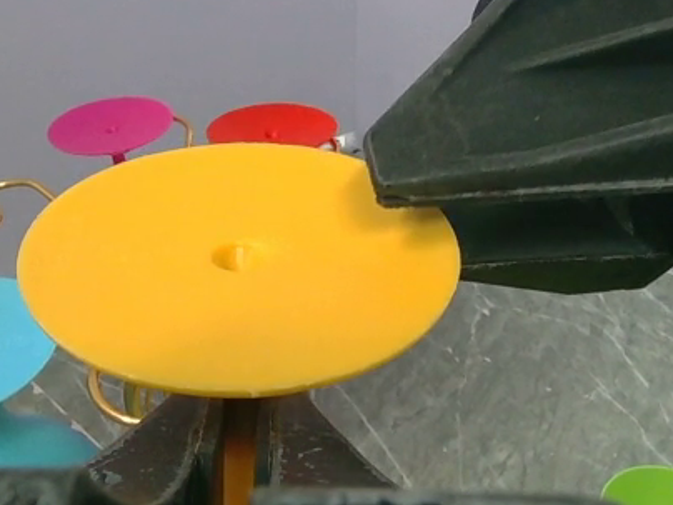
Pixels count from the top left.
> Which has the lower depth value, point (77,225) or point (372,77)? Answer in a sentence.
The nearer one is point (77,225).
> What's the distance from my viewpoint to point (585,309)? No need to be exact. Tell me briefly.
About 76 cm.
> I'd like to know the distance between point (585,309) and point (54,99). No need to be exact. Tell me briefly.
About 63 cm.
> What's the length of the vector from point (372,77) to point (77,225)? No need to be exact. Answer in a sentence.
I'd say 96 cm.
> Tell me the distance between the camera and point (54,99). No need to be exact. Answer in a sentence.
It's 67 cm away.
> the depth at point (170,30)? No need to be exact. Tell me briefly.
About 75 cm.
